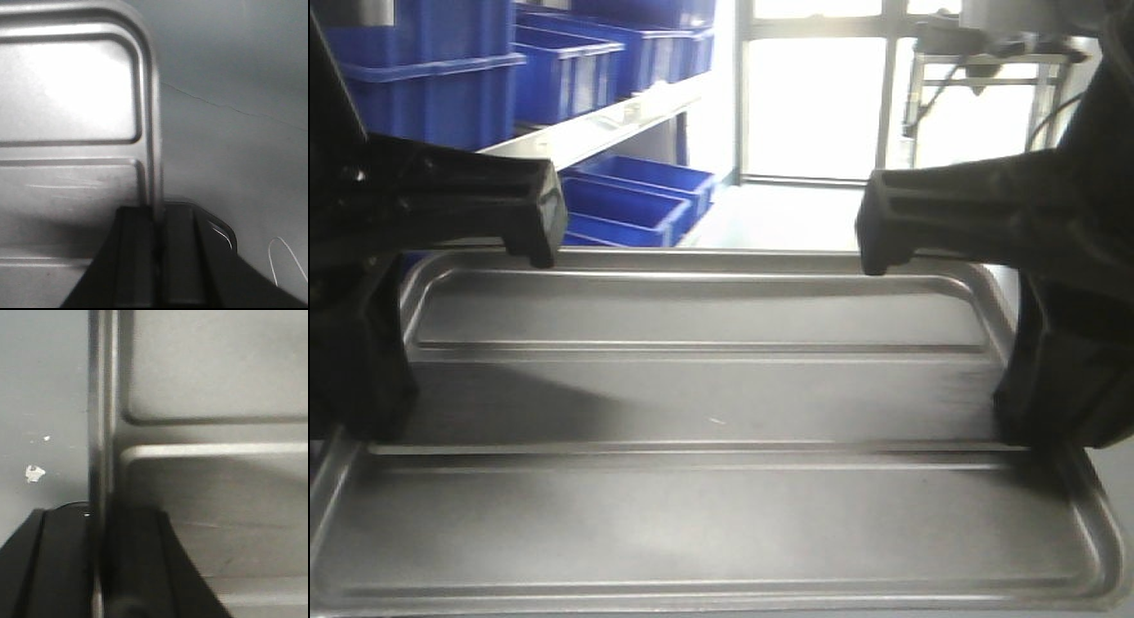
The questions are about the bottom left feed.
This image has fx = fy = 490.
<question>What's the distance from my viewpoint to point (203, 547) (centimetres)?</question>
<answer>13.5 centimeters</answer>
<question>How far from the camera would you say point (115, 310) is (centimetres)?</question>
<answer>10.2 centimeters</answer>
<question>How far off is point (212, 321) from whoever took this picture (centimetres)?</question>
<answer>11.1 centimeters</answer>
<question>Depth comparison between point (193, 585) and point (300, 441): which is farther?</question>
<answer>Point (300, 441)</answer>
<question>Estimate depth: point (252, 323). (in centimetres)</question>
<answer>11.3 centimeters</answer>
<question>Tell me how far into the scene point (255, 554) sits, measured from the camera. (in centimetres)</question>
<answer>13.8 centimeters</answer>
